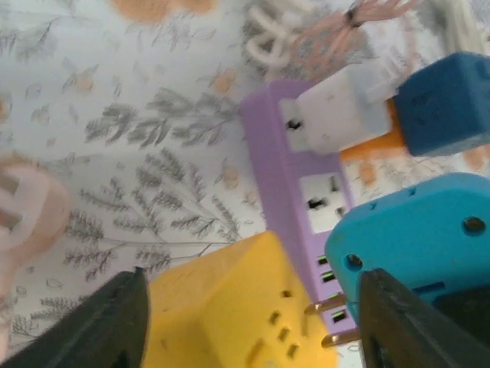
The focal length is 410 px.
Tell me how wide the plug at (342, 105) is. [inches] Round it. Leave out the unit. 2
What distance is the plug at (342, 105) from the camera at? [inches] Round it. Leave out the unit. 9
